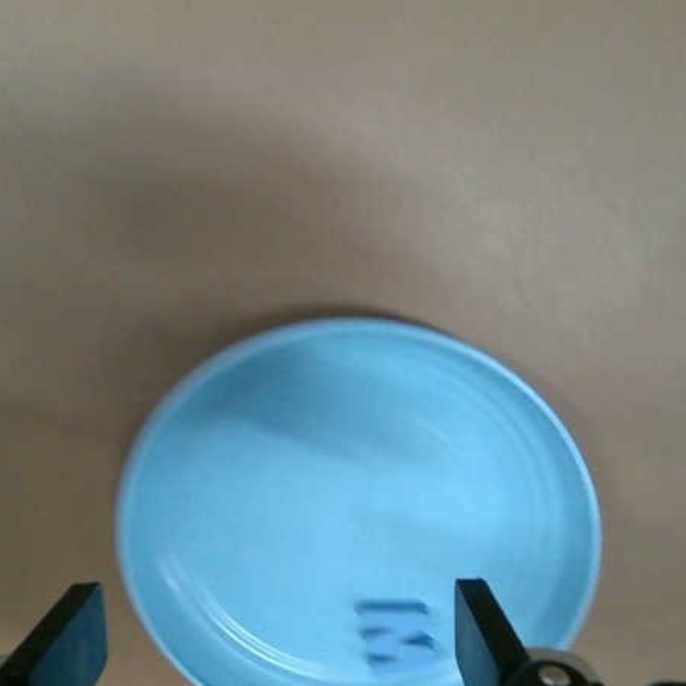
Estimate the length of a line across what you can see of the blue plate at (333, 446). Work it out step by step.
Physical span ≈ 19.4 cm
Edges: (168, 657), (539, 398)
Span in the image = sqrt((539 - 168)^2 + (657 - 398)^2) = 452 px
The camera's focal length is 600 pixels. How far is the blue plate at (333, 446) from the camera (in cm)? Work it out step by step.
Depth = focal length * physical span / span in the image = 600 * 19.4 / 452 = 25.8 cm
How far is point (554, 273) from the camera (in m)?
0.234
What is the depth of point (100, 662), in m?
0.146
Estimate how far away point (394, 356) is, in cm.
23.5
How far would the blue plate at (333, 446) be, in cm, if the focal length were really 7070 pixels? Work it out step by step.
Depth = focal length * physical span / span in the image = 7070 * 19.4 / 452 = 303.4 cm
